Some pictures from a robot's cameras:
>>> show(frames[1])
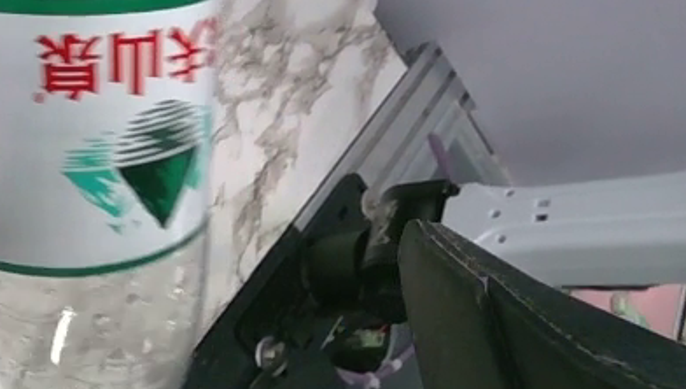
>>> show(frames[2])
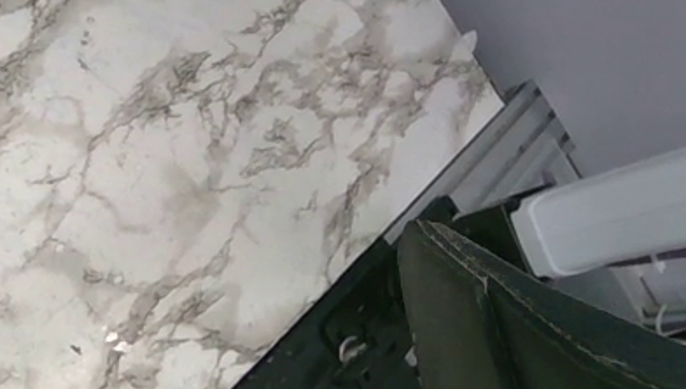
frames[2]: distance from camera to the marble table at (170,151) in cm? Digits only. 54.7
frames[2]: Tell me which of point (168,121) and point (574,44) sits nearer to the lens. point (168,121)
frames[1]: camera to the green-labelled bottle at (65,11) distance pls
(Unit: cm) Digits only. 12.3
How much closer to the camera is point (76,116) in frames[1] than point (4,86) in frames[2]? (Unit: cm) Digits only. 34.0
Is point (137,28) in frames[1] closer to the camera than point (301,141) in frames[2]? yes
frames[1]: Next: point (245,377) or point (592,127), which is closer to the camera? point (245,377)
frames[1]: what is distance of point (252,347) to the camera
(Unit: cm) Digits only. 56.9
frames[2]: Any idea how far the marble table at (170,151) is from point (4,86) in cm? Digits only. 12.9
